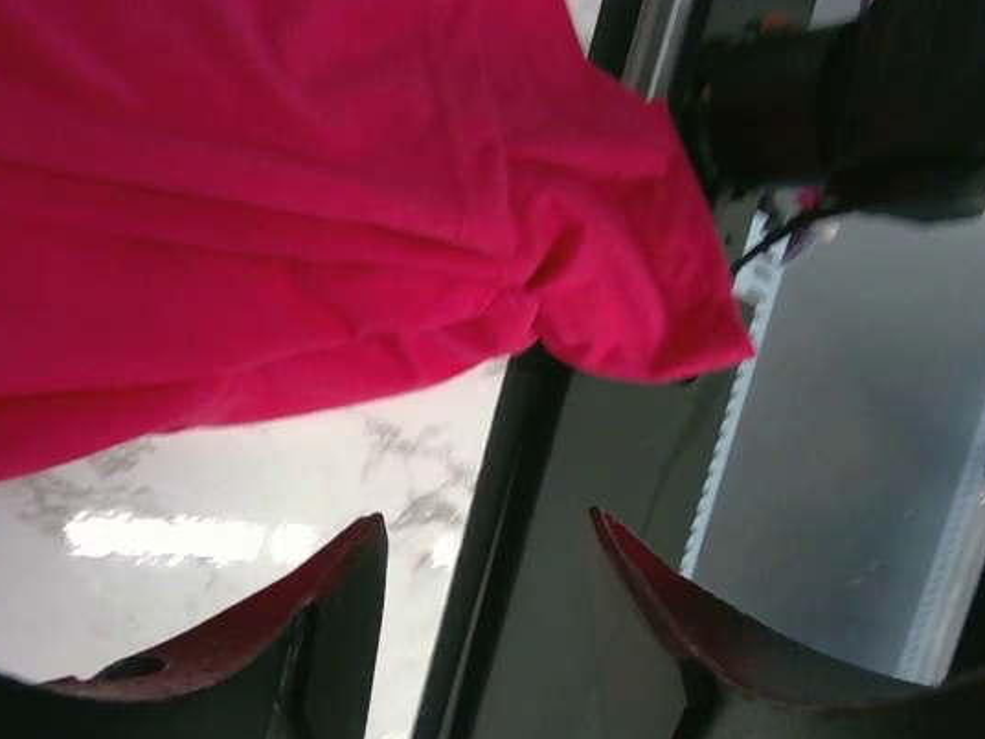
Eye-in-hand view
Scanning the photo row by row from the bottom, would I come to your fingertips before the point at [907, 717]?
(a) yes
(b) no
b
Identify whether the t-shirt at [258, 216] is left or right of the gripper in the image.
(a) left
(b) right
a
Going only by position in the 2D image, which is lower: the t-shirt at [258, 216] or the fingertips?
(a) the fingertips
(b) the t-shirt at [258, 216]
a
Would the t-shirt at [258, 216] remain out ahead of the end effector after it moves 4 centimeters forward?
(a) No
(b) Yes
b
